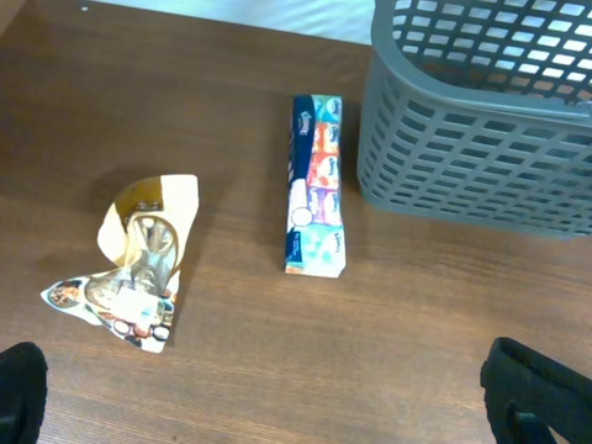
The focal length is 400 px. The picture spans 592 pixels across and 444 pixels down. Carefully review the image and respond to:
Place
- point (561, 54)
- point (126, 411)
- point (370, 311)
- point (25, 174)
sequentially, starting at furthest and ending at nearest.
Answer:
1. point (561, 54)
2. point (25, 174)
3. point (370, 311)
4. point (126, 411)

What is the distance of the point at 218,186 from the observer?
22.74 inches

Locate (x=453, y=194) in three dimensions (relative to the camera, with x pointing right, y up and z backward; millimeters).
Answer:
(194, 34, -500)

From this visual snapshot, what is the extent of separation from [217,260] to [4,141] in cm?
37.6

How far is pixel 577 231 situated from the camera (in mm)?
557

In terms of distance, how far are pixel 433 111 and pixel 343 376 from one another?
0.32 meters

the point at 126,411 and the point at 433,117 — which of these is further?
the point at 126,411

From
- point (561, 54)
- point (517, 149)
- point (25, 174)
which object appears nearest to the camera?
point (517, 149)

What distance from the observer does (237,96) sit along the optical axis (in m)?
0.65

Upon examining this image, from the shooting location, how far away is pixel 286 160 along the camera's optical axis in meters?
0.61

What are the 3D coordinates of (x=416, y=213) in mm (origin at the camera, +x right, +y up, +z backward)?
(171, 11, -577)

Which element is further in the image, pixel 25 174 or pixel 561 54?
pixel 561 54

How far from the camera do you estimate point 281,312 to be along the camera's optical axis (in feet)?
1.66

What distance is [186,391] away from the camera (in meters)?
0.46

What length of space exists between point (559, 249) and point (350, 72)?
1.411 feet

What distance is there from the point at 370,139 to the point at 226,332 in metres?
0.29

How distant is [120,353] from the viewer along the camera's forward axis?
46.7 cm

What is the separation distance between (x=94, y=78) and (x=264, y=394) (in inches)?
21.93

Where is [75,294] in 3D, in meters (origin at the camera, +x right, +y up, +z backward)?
(-0.249, -0.082, -0.443)

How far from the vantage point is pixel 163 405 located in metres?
0.45

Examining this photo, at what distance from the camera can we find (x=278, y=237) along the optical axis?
0.55 m

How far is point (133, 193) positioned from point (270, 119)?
0.26 m

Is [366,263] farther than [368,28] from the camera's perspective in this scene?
No
